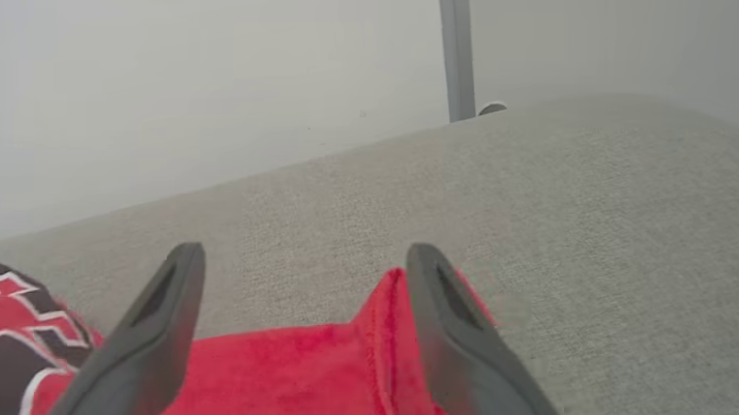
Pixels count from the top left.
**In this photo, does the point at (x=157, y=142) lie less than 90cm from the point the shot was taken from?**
yes

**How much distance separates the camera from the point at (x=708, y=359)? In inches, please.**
8.1in

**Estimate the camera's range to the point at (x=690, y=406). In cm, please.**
19.0cm

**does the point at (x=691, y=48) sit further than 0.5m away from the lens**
yes

